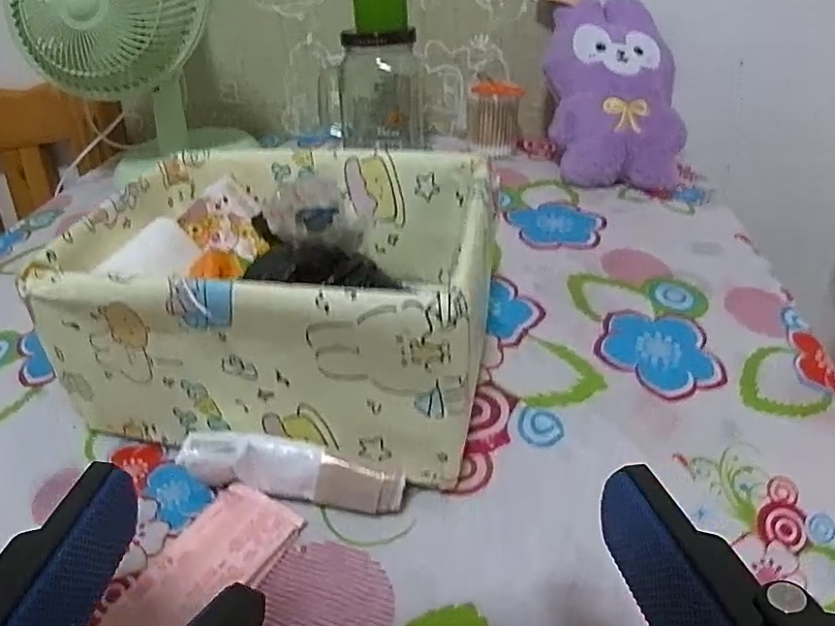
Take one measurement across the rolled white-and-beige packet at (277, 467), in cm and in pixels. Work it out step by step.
Real size ~ 9.3 cm
Endpoints: (179, 446), (403, 495)
Size in the image = sqrt((403 - 179)**2 + (495 - 446)**2) = 229 px
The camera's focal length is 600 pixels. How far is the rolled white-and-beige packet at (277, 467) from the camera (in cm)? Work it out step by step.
Depth = focal length * real size / size in the image = 600 * 9.3 / 229 = 24.4 cm
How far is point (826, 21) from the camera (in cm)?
49.7
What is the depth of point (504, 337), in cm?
34.0
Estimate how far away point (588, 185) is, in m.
0.53
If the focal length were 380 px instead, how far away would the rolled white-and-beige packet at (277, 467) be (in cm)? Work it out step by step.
Depth = focal length * real size / size in the image = 380 * 9.3 / 229 = 15.4 cm
